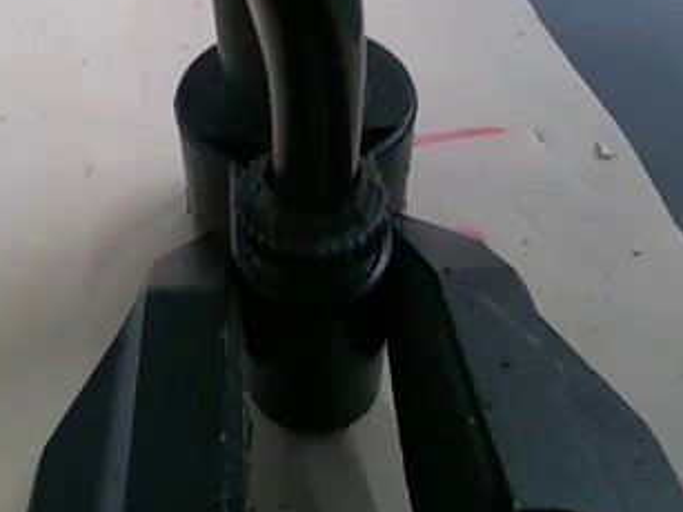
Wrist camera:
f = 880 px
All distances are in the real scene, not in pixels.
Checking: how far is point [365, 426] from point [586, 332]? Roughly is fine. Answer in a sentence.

A straight line from point [365, 426] to point [586, 332] would be 3 centimetres long.

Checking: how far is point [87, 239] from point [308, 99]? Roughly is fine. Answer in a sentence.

A straight line from point [87, 239] to point [308, 99] would be 5 centimetres long.

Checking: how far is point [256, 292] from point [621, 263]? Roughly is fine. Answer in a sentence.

A straight line from point [256, 292] to point [621, 263] would be 5 centimetres long.

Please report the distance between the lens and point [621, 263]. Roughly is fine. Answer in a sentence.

The camera is separated from point [621, 263] by 12 centimetres.

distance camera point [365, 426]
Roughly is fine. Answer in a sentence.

The distance from the camera to point [365, 426] is 10 centimetres.

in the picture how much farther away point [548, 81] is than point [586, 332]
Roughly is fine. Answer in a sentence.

In this image, point [548, 81] is behind point [586, 332] by roughly 3 centimetres.

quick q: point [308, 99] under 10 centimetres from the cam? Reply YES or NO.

YES

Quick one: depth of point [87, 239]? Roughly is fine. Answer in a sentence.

The depth of point [87, 239] is 11 centimetres.

